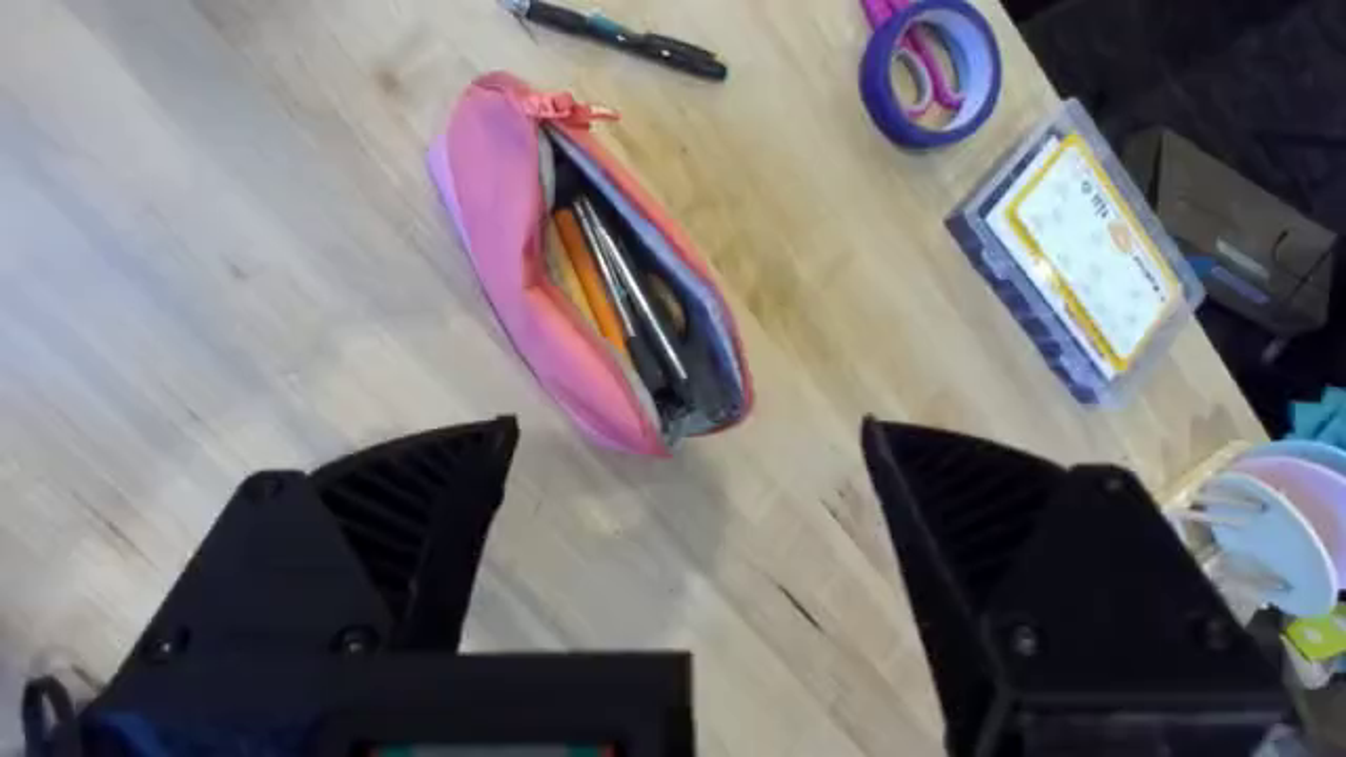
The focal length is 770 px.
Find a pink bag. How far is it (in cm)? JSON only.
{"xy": [516, 139], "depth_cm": 36.7}
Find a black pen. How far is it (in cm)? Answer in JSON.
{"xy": [661, 49], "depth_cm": 47.3}
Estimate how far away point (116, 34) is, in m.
0.381
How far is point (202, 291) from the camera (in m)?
0.392
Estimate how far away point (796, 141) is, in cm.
51.5
